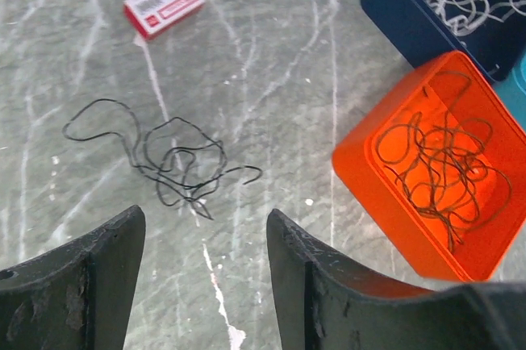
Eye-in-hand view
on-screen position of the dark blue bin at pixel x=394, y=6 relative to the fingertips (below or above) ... above
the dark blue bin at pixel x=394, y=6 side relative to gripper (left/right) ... right
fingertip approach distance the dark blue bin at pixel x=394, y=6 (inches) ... 12.1
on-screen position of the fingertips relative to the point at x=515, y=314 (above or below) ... above
